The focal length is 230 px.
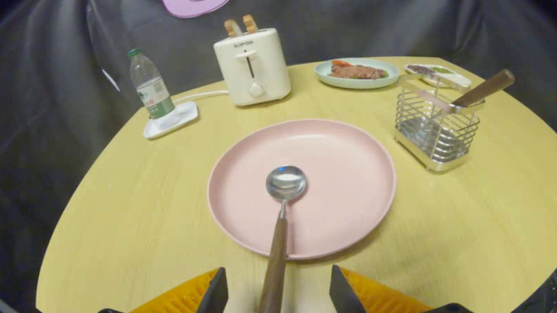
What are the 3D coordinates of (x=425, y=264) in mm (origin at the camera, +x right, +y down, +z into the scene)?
(133, 106, 151)

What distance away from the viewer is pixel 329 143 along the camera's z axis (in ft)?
1.01

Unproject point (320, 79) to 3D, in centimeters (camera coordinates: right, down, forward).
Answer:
(9.4, -20.8, 49.7)

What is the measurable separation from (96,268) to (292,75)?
25.61 inches

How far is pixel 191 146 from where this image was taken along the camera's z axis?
399 mm

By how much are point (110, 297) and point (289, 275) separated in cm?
22.7

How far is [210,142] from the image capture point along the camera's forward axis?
1.283 ft

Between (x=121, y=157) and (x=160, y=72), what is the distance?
0.51 m

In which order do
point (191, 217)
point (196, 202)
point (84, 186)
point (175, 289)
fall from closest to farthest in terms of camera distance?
point (175, 289) < point (191, 217) < point (196, 202) < point (84, 186)

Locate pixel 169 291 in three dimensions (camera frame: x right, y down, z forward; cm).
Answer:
(-6.3, 8.5, 9.6)

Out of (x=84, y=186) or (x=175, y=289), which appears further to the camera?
(x=84, y=186)

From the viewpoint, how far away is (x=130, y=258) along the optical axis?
21.4 centimetres

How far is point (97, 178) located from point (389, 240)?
558 mm

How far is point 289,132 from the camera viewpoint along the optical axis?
0.33m

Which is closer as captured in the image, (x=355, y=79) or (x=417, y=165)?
(x=417, y=165)

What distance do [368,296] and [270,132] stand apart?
275mm

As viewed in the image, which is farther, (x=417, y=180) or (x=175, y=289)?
(x=417, y=180)

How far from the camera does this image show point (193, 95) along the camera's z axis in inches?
24.53

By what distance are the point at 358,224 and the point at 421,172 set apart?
0.397ft

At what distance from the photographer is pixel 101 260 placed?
0.21 metres

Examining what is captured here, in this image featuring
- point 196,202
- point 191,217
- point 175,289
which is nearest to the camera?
point 175,289

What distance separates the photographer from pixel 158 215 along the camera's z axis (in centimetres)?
27.0

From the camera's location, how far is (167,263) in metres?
0.20
